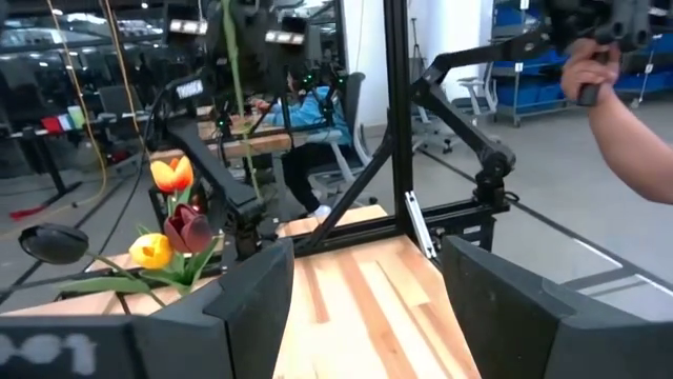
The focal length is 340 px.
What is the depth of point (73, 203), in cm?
354.6
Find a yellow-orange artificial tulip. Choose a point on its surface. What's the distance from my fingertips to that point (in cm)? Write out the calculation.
Where the fingertips would meet: at (370, 252), depth ≈ 11.0 cm
Yellow-orange artificial tulip: at (150, 251), depth ≈ 28.4 cm
Forward = object depth − fingertip depth = 28.4 − 11.0 = 17.4 cm
Right of the fingertips ≈ -16.8 cm
Down from the fingertips ≈ 3.0 cm
Distance = √(forward² + right² + down²) = √(17.4² + (-16.8)² + 3.0²) = 24.4 cm
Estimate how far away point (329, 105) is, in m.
2.144
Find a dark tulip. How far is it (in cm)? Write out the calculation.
Position in the image: (55, 242)
Edge pixels: (50, 263), (56, 225)
Size in pixels = √((56 − 50)² + (263 − 225)²) = 38 px
True size ≈ 3.2 cm
Depth = focal length × true size / size in pixels = 340 × 3.2 / 38 = 28.6 cm
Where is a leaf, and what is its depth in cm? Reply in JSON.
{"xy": [120, 284], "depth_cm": 34.9}
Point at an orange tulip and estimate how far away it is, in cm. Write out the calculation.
Position in the image: (174, 175)
Edge pixels: (154, 178), (192, 171)
Size in pixels = √((192 − 154)² + (178 − 171)²) = 39 px
True size ≈ 4.7 cm
Depth = focal length × true size / size in pixels = 340 × 4.7 / 39 = 41.0 cm
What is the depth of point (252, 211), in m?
0.702
